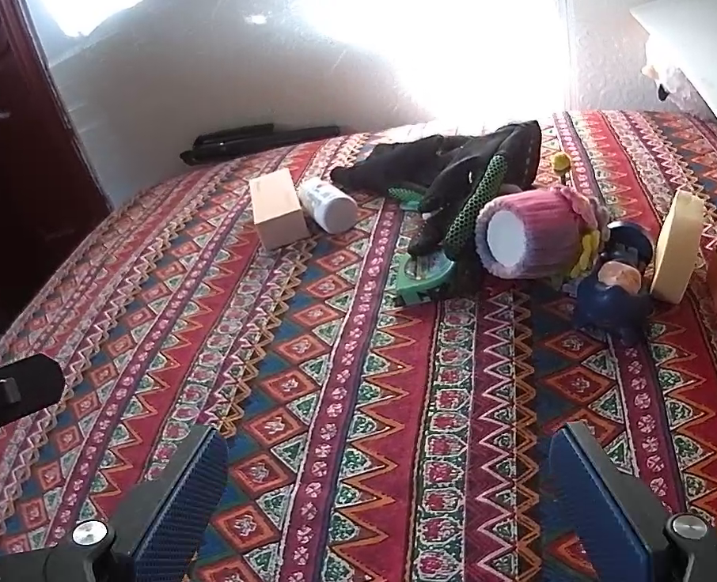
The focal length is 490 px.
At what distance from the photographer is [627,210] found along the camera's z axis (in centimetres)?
43.9

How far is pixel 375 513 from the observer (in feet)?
0.903

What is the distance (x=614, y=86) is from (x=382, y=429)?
70.6cm

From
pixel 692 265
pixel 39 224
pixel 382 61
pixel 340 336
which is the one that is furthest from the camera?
pixel 39 224

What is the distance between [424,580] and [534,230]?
24.5cm

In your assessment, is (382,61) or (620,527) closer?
(620,527)

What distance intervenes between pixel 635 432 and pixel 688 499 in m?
0.060

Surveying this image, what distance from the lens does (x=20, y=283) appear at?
1.563m

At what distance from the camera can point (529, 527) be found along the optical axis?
24.4cm

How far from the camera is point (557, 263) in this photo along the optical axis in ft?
1.142

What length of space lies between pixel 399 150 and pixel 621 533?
1.669ft

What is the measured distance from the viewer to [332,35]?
2.435 feet

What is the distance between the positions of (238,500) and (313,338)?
0.154 metres

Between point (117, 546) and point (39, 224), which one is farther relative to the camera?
point (39, 224)

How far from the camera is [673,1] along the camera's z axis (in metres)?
0.542

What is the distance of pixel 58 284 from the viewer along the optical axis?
0.647m

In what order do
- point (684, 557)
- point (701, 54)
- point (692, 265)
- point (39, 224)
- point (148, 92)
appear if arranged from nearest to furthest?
1. point (684, 557)
2. point (692, 265)
3. point (701, 54)
4. point (148, 92)
5. point (39, 224)

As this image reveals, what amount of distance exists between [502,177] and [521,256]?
9.3 centimetres

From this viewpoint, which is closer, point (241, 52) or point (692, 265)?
point (692, 265)

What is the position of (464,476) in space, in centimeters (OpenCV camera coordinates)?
(6.4, 11.4, 27.9)

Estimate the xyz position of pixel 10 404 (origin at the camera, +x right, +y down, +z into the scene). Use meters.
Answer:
(-0.113, 0.036, 0.125)

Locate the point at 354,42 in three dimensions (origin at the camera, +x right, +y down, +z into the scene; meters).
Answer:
(-0.012, -0.420, 0.744)

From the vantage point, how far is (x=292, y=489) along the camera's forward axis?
302 mm
